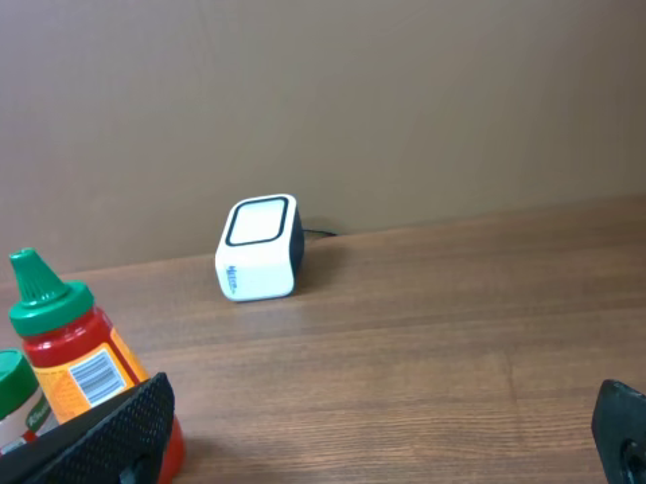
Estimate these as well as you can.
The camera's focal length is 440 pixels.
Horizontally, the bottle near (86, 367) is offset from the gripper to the left.
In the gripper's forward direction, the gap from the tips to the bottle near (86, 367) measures 128 mm.
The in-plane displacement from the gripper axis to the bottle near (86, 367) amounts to 175 mm left and 103 mm down.
